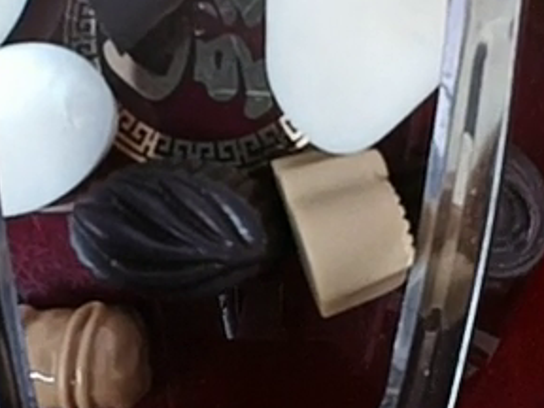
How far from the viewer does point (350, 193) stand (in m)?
0.090

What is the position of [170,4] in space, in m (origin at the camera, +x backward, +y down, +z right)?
(-0.097, -0.031, -0.016)

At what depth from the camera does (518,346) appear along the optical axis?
10.6 cm

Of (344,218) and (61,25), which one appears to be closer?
(344,218)

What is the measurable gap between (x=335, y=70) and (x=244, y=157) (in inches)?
1.04

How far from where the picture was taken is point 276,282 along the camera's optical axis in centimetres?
11.2

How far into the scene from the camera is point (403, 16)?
91 mm

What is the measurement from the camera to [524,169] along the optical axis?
96 mm

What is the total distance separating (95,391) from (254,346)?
1.15 inches

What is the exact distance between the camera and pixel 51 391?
10.0 centimetres

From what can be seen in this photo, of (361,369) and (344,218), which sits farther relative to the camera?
(361,369)

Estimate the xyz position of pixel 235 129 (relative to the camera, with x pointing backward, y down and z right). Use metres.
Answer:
(-0.111, -0.013, -0.006)

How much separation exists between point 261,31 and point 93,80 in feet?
0.105

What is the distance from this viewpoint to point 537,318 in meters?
0.105

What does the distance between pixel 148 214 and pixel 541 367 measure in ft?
0.226

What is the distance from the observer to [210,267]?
0.098m

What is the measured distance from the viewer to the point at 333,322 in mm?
112

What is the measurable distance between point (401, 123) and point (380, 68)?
1.3cm

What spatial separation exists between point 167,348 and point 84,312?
18 millimetres

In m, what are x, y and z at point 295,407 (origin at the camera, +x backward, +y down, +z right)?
(-0.113, 0.037, 0.005)
